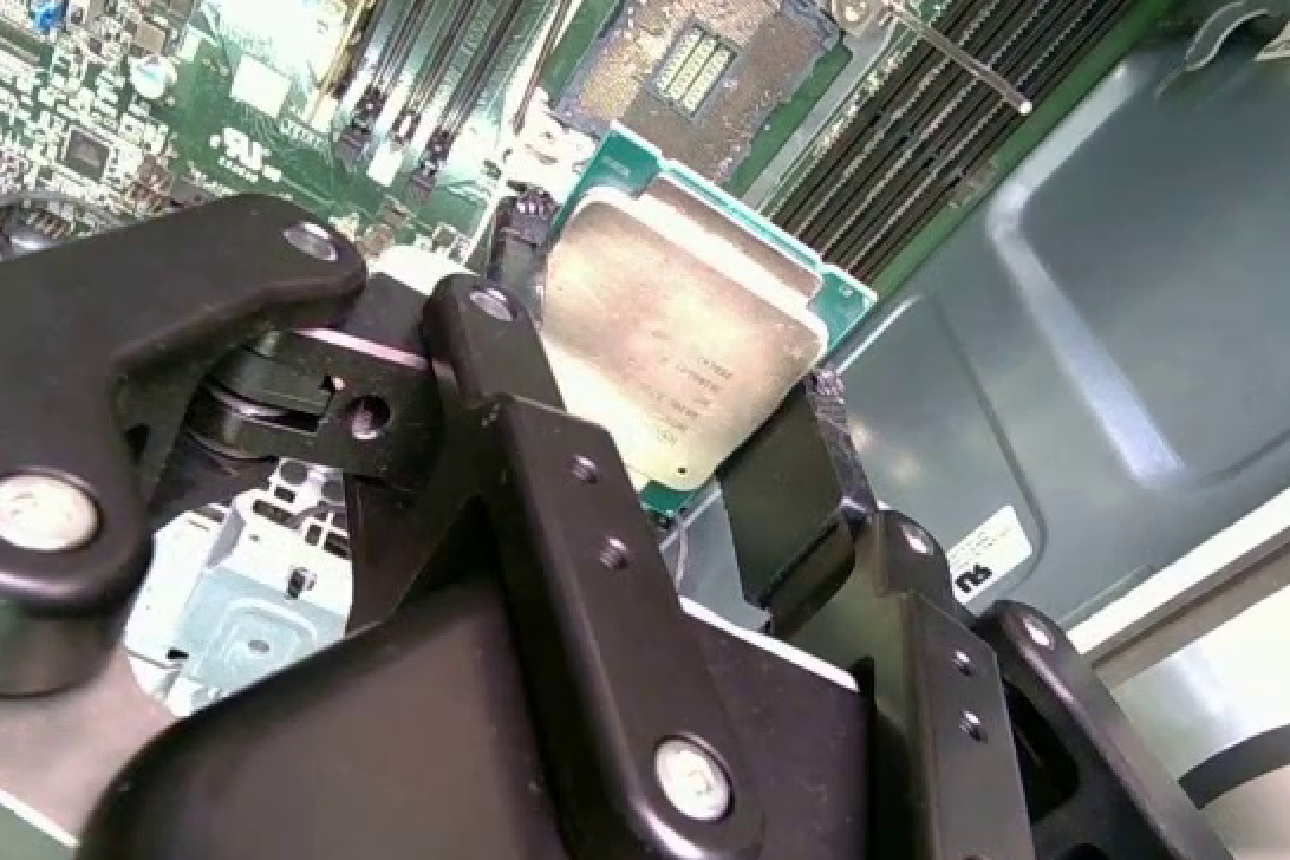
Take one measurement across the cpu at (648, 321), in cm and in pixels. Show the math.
Actual span: about 4.4 cm
Endpoints: (548, 254), (775, 407)
Span in pixels = sqrt((775 - 548)^2 + (407 - 254)^2) = 274 px
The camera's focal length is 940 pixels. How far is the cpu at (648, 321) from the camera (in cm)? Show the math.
Distance from the camera = focal length * actual span / span in pixels = 940 * 4.4 / 274 = 15.1 cm
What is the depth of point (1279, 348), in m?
0.17
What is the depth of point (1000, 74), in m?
0.24
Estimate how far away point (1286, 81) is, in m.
0.20
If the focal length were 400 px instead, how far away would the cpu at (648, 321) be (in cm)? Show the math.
Distance from the camera = focal length * actual span / span in pixels = 400 * 4.4 / 274 = 6.4 cm
